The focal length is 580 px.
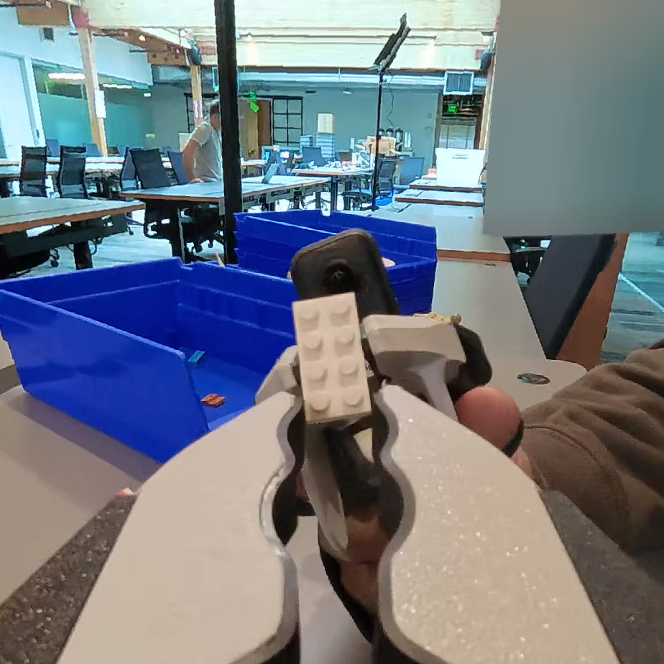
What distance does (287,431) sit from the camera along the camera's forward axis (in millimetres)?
110

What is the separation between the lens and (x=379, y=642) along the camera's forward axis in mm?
68

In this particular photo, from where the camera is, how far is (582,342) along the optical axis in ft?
5.862

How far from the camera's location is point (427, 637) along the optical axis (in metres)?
0.065

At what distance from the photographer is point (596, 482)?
31.6cm

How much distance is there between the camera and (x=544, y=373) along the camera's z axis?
0.653 metres
